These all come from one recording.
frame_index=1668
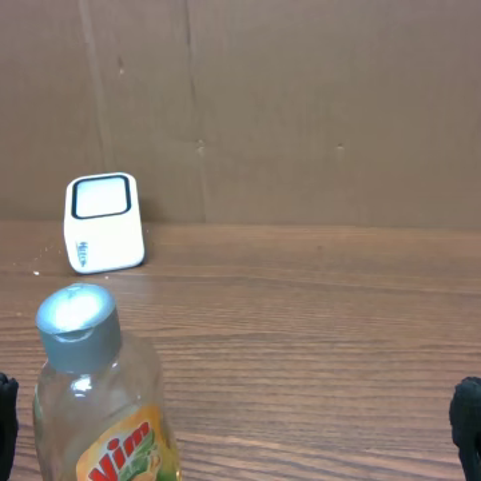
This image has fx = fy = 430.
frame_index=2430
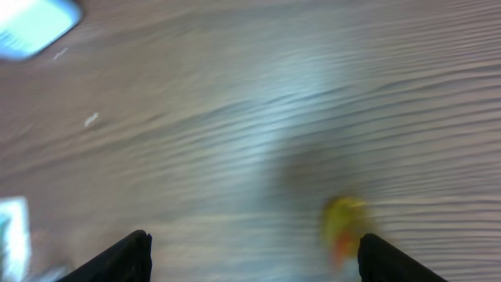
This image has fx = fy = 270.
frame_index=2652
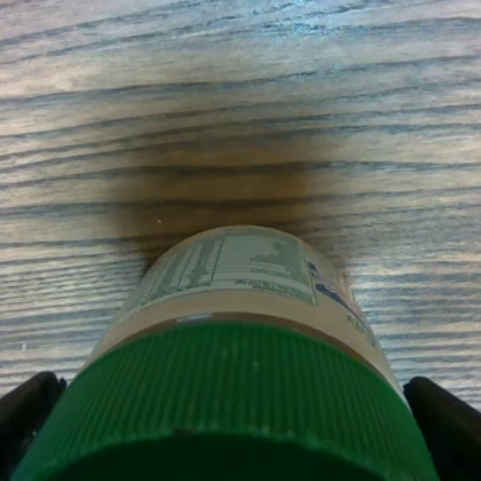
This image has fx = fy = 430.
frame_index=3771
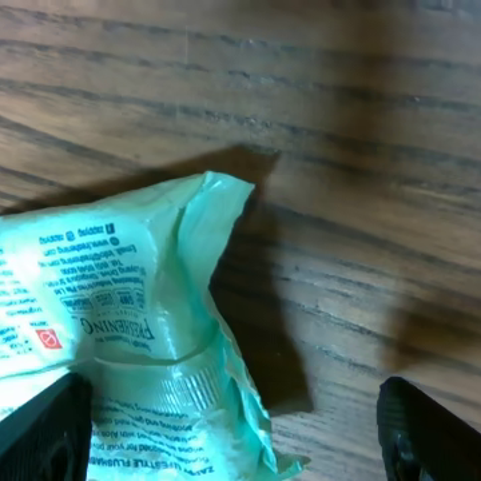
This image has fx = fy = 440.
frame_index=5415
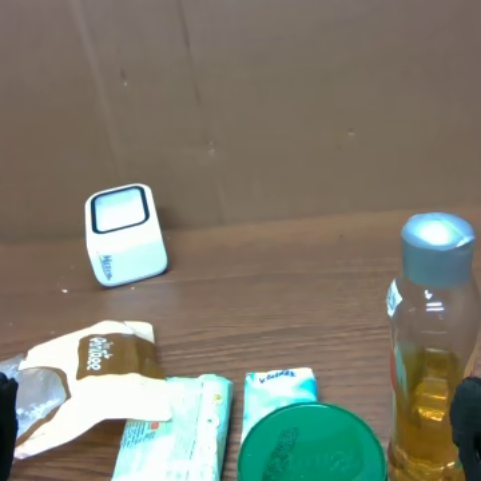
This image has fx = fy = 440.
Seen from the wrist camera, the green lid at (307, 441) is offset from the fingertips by 0.028 metres to the right.
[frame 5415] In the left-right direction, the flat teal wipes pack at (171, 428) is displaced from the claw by 0.050 metres to the left.
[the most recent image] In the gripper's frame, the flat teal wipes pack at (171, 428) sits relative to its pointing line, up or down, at 0.164 metres down.
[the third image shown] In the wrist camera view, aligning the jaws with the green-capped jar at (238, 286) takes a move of 0.001 metres to the left and 0.028 metres up.
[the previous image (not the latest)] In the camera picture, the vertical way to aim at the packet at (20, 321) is up.
